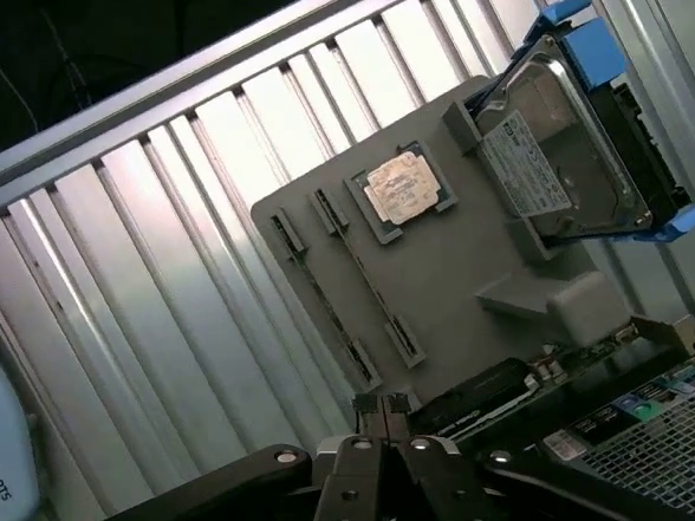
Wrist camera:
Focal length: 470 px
more remote of the surface at (331, 416) and the round silver pin at (285, 457): The surface at (331, 416).
distance camera to the pale rounded cover at (0, 450): 0.316 m.
direct distance the surface at (564, 313)–the round silver pin at (285, 457): 0.163 m.
nearer of the surface at (564, 313) and the surface at (179, 412): The surface at (564, 313).
